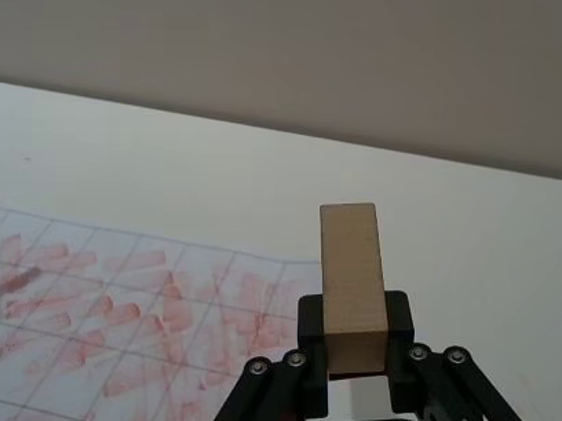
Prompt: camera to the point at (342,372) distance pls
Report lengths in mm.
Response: 168 millimetres.

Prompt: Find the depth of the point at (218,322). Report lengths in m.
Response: 0.31 metres.

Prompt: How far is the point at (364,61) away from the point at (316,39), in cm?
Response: 4 centimetres.

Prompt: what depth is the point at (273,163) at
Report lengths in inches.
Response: 15 inches.

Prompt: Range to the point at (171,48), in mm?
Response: 415 millimetres.

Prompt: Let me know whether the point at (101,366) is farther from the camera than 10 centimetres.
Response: Yes.

